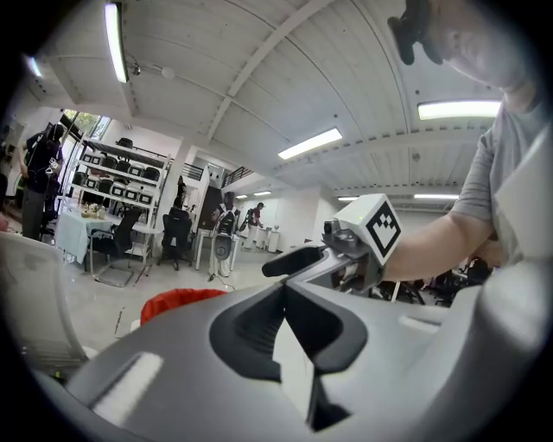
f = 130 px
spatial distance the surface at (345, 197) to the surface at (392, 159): 73.4 inches.
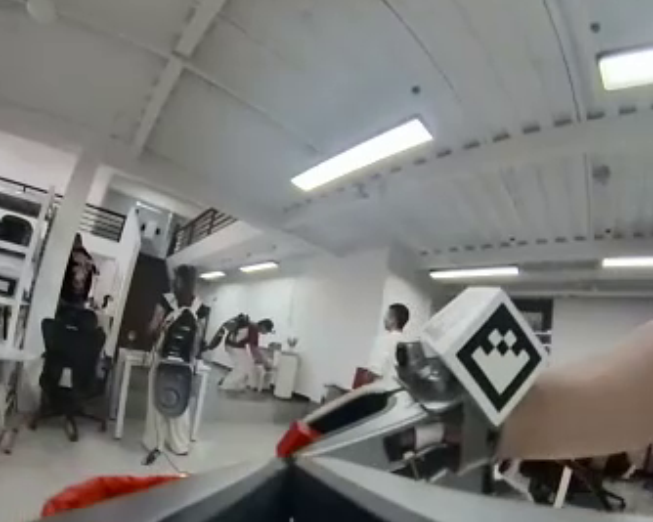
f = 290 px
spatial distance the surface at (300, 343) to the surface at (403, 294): 73.2 inches.
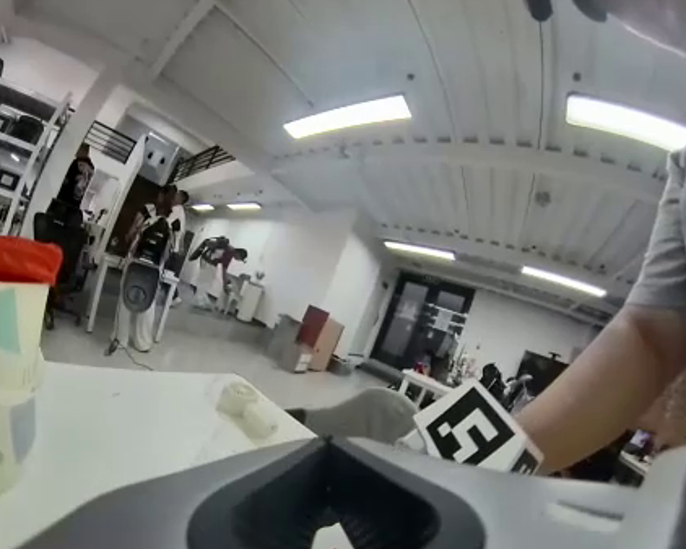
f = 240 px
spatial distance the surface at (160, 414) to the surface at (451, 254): 155.6 inches.
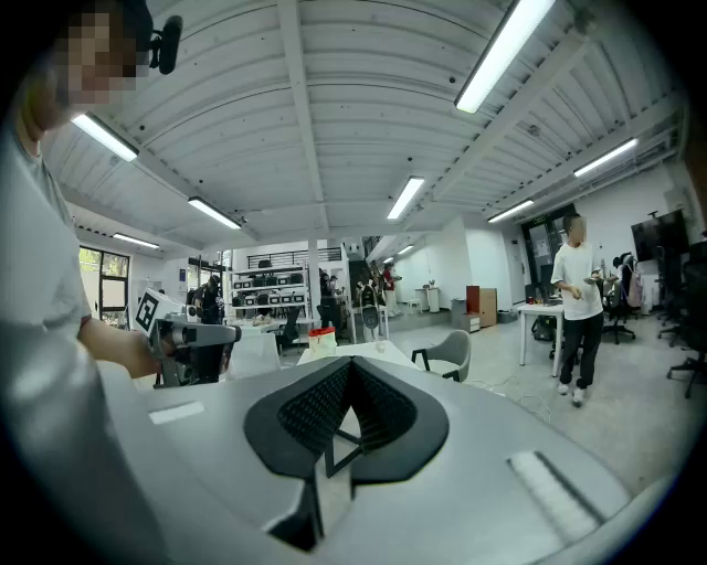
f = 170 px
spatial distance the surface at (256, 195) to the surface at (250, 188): 9.8 inches.
